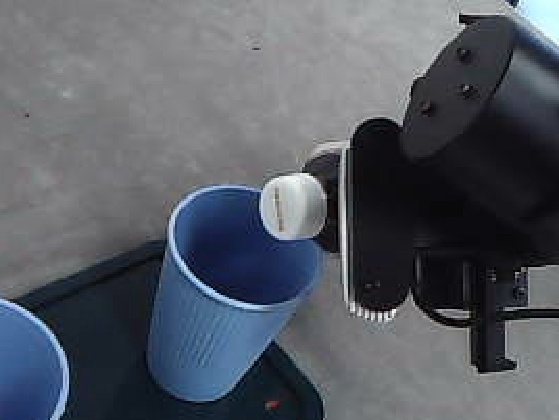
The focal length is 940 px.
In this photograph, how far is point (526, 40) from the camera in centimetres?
33.2

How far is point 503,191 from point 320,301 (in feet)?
1.101

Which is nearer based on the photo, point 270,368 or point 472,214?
point 472,214

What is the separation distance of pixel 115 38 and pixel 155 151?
0.424 feet

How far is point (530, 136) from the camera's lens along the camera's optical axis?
325 millimetres

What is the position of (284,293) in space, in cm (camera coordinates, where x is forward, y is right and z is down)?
(54.0, 0.3, 4.7)

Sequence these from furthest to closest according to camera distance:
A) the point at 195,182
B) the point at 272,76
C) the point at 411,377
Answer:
the point at 272,76 → the point at 195,182 → the point at 411,377

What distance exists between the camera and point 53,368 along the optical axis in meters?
0.426

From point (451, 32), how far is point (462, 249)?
66.3 centimetres

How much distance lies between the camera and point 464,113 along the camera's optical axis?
0.330 metres

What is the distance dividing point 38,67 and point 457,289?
0.446 m

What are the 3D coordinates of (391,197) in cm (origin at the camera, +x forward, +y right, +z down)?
(37.1, 4.4, -0.5)

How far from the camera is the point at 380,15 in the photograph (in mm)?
965

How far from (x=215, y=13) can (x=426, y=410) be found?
42.0 centimetres

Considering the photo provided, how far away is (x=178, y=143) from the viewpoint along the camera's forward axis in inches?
28.52

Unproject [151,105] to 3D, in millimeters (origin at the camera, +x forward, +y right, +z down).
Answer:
(743, -100, -82)

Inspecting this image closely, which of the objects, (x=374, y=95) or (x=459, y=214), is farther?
(x=374, y=95)

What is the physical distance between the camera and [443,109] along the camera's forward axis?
0.343 metres

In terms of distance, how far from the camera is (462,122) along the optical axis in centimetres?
32.8

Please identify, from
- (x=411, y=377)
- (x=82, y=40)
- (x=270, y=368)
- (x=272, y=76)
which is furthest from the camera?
(x=272, y=76)

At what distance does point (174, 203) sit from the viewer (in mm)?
679

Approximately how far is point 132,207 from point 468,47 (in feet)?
1.183

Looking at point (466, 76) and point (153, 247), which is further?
point (153, 247)
